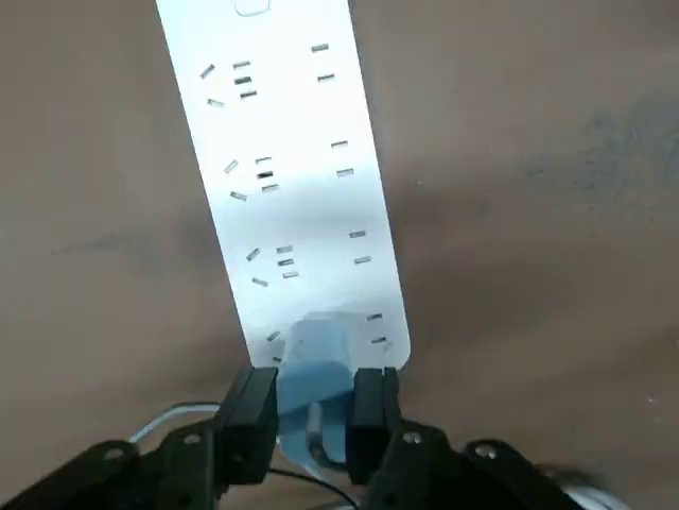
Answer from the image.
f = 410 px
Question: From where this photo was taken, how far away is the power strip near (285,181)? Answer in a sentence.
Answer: From where the picture was taken, the power strip near (285,181) is about 18.9 cm away.

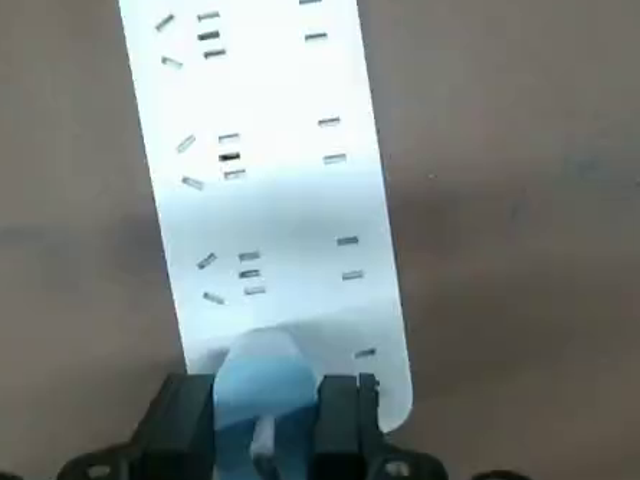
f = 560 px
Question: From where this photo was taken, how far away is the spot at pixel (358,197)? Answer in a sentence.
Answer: From where the picture was taken, the spot at pixel (358,197) is about 19.6 cm away.

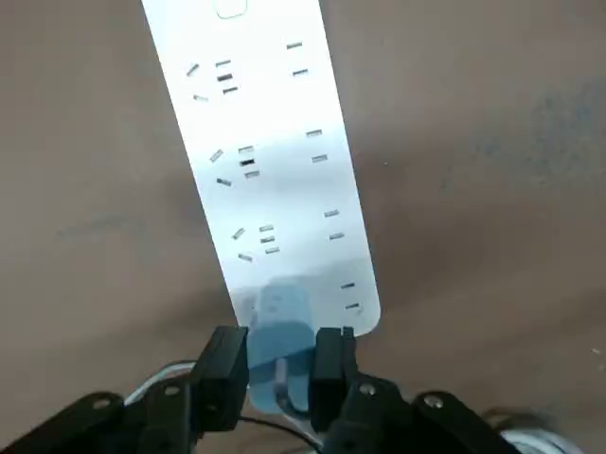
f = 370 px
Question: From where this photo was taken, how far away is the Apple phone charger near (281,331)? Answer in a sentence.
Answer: From where the picture was taken, the Apple phone charger near (281,331) is about 13.9 cm away.

